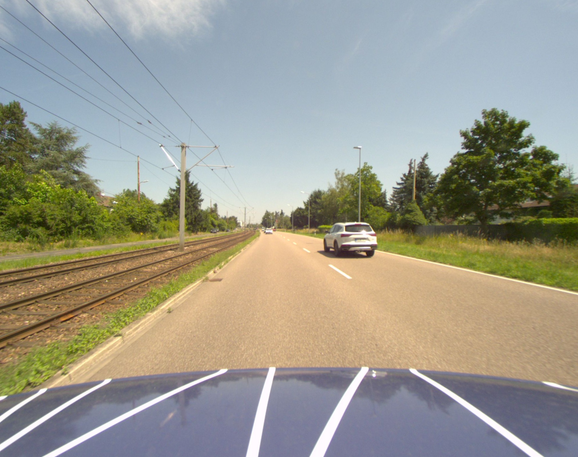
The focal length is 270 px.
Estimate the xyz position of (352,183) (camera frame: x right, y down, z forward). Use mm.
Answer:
(10632, -7769, 47898)

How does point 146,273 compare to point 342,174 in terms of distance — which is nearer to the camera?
point 146,273

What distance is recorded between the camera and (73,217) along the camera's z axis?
22729 mm

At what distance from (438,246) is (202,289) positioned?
16861 millimetres

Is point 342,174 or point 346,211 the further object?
point 342,174

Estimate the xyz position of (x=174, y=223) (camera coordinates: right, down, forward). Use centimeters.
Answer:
(-2113, -91, 4888)

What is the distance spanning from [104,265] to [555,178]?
86.1 ft

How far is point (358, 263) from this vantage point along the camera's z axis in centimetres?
1279

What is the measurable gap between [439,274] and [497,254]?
6.13 m

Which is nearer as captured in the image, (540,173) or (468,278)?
(468,278)

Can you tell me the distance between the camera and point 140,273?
32.9ft

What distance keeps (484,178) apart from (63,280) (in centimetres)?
2461

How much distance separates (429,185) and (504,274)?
32684 mm

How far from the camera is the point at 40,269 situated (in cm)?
1038

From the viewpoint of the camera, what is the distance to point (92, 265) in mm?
12132

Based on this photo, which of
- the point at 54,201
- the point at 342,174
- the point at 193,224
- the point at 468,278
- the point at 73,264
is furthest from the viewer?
the point at 193,224

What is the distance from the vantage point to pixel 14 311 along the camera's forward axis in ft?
16.9

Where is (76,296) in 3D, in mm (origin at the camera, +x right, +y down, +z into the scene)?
(-5564, 1765, 6792)

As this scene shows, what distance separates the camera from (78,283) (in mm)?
8082

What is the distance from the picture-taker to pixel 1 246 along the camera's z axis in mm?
16087

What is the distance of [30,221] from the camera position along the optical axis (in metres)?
18.7

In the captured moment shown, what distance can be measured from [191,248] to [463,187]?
807 inches

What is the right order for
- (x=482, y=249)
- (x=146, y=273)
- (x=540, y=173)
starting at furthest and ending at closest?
(x=540, y=173)
(x=482, y=249)
(x=146, y=273)
